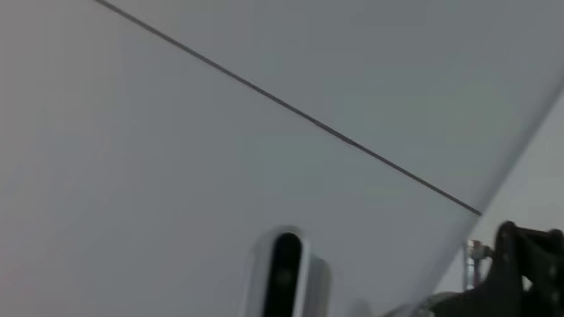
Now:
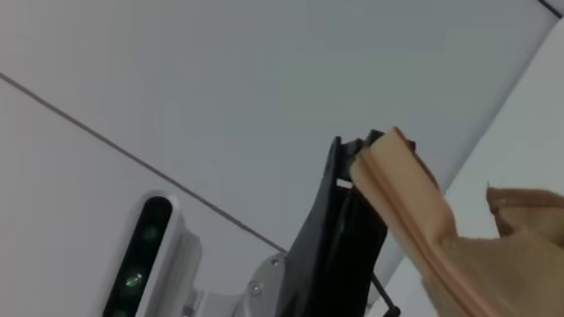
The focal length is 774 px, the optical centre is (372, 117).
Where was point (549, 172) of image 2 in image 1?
out of view
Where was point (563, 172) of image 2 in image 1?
out of view
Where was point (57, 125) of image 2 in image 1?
[158, 47]
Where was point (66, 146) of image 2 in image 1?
[169, 69]
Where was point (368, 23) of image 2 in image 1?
out of view
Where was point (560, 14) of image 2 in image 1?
out of view
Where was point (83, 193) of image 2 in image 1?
[190, 114]
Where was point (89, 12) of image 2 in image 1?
out of view
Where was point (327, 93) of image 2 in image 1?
out of view
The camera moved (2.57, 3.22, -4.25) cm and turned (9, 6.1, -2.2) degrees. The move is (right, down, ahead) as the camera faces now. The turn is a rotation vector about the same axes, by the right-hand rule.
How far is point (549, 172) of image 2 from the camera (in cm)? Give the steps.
Same point in image 1: out of view, so can't triangulate
Depth ≈ 70.5 cm
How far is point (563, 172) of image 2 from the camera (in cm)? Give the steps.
Same point in image 1: out of view, so can't triangulate
Depth ≈ 68.6 cm
